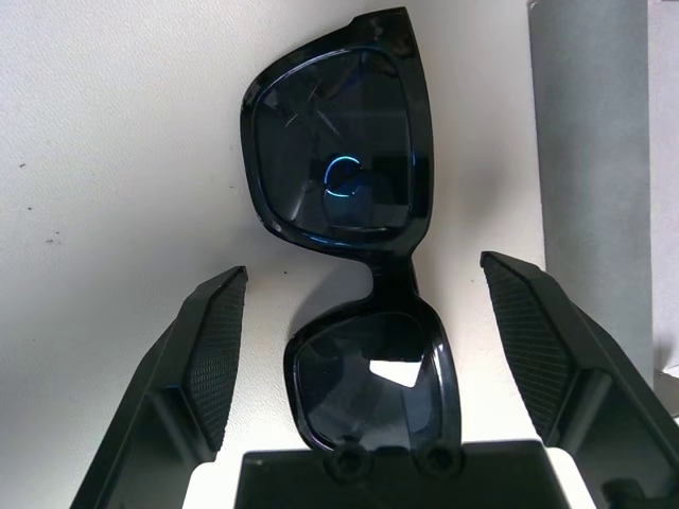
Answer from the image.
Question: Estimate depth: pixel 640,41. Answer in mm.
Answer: 120

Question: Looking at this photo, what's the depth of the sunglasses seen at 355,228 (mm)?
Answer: 124

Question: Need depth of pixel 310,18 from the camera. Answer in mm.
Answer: 122

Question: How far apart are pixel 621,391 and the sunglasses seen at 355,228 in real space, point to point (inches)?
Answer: 2.9

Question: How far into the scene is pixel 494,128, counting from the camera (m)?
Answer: 0.140

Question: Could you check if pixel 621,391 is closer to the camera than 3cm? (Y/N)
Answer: N

